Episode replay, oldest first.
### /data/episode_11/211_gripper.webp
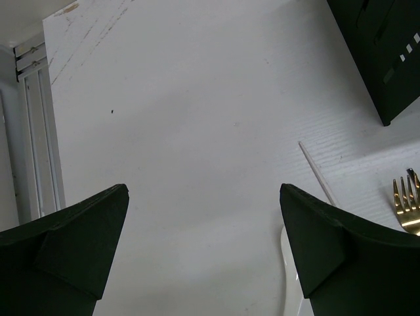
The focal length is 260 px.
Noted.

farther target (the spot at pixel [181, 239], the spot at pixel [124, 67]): spot at pixel [124, 67]
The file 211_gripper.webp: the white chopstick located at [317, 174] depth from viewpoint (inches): 10.3
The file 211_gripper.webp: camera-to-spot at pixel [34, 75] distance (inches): 16.7
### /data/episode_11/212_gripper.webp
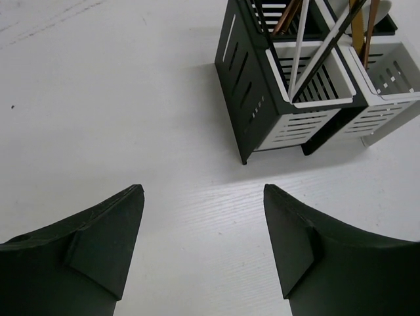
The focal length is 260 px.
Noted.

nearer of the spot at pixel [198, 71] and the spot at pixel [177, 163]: spot at pixel [177, 163]
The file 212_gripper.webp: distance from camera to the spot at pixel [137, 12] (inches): 17.6
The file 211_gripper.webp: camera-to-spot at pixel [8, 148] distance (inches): 18.6
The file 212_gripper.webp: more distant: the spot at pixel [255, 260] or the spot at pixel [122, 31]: spot at pixel [122, 31]
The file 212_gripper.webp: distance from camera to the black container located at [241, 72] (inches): 12.5
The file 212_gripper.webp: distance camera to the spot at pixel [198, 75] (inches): 16.3
